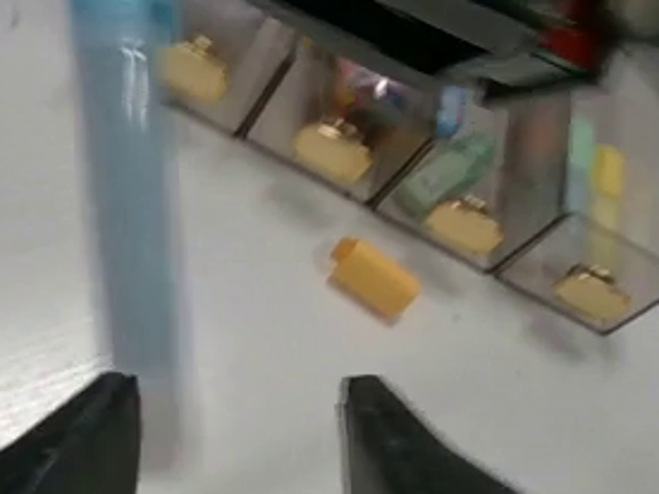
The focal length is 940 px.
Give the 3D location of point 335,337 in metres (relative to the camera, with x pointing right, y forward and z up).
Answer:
(0.002, 0.443, -0.043)

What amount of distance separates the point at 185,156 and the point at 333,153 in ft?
0.237

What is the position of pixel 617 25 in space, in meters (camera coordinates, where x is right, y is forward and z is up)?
(0.045, 0.153, 0.035)

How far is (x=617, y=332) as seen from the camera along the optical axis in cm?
54.5

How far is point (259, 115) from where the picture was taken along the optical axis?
467 mm

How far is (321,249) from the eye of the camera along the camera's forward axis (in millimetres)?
468

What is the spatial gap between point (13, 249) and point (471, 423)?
0.757 feet

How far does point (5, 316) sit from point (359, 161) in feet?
0.601

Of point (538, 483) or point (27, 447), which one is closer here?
point (27, 447)

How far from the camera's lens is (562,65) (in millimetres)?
165

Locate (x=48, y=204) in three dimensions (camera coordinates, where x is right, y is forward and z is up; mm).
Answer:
(-124, 406, 19)

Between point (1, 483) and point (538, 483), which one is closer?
point (1, 483)

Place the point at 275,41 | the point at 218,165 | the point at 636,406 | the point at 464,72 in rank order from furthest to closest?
the point at 636,406, the point at 218,165, the point at 275,41, the point at 464,72

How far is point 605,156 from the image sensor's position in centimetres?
60.0

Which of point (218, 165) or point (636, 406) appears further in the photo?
point (636, 406)

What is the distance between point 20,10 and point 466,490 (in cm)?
42.2

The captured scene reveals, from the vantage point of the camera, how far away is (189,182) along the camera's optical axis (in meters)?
0.450

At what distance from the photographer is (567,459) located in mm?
476

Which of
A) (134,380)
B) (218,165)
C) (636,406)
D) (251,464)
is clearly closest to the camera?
(134,380)

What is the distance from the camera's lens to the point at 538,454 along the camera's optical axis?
0.468 m

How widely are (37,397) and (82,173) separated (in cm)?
11.3

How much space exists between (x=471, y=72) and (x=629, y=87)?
54.0cm

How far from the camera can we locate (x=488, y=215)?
0.472m
